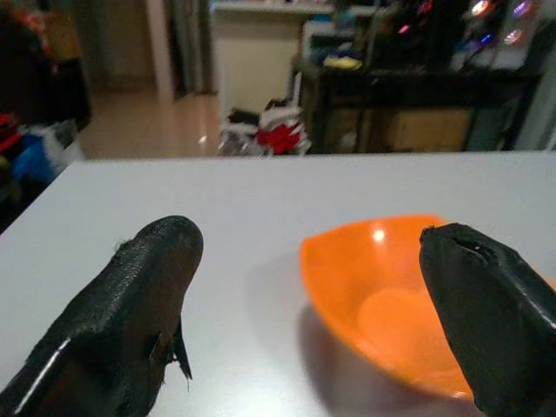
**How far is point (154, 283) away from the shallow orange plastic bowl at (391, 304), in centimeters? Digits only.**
26.1

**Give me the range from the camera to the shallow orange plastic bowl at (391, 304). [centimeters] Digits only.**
29.4

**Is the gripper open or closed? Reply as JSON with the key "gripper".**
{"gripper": "open"}

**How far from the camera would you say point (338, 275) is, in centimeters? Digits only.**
29.7

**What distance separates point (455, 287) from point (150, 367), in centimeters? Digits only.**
6.9

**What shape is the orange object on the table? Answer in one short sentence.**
It is a shallow, curved bowl shape.

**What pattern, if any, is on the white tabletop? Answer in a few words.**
None, plain white

